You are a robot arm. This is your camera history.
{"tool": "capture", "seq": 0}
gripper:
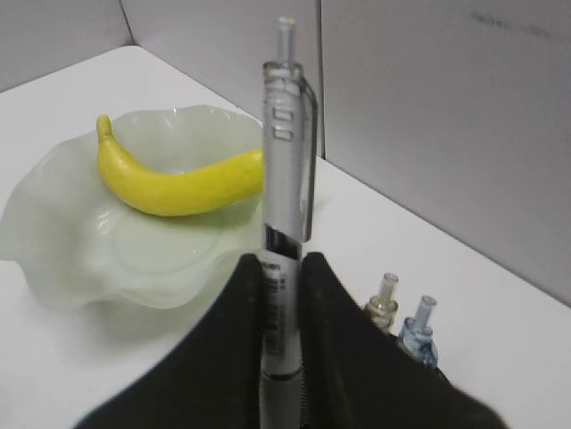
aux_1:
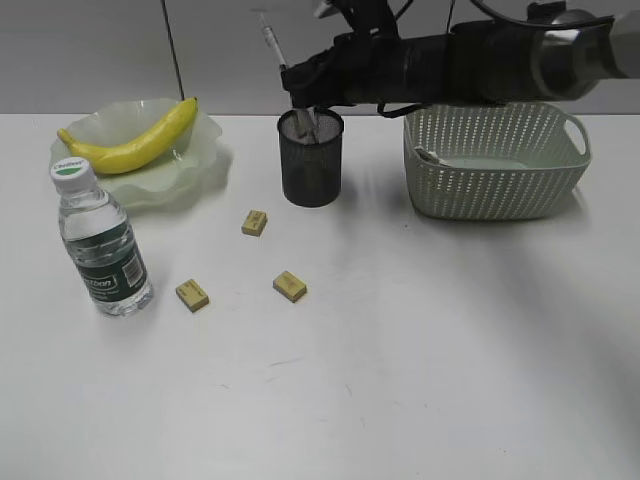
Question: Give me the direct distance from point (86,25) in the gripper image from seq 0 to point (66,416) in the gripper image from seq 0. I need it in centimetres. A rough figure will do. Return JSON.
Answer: {"result_cm": 55}

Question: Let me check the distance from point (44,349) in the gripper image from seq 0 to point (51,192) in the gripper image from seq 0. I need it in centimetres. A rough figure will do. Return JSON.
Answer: {"result_cm": 14}

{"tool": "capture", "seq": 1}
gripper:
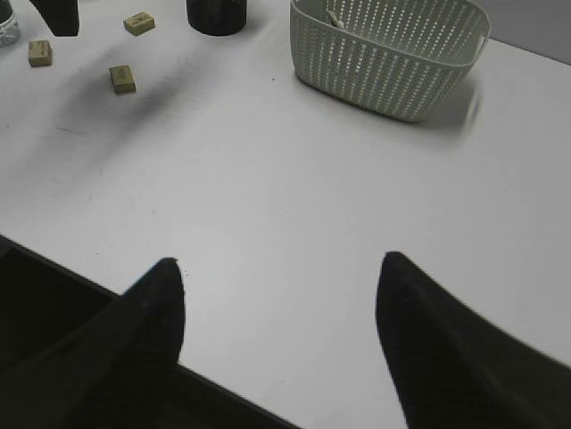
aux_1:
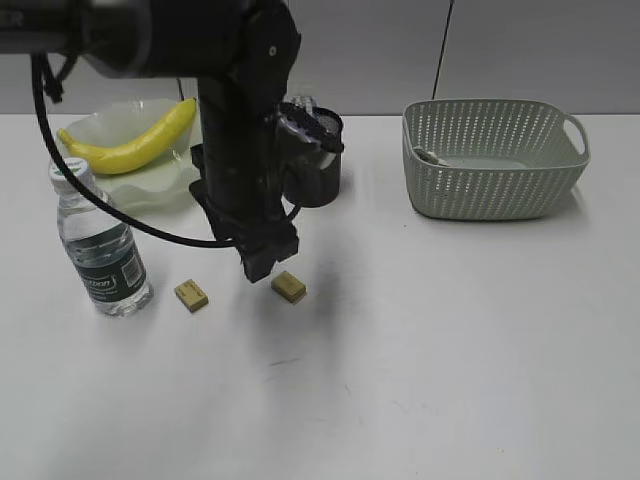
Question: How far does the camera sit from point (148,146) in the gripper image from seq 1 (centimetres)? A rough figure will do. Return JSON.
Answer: {"result_cm": 44}

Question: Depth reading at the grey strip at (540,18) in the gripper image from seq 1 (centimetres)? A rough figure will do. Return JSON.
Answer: {"result_cm": 58}

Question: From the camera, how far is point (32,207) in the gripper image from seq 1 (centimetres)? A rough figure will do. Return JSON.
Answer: {"result_cm": 38}

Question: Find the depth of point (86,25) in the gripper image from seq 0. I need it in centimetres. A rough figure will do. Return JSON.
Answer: {"result_cm": 62}

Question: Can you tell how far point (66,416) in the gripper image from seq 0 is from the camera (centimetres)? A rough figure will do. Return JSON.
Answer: {"result_cm": 25}

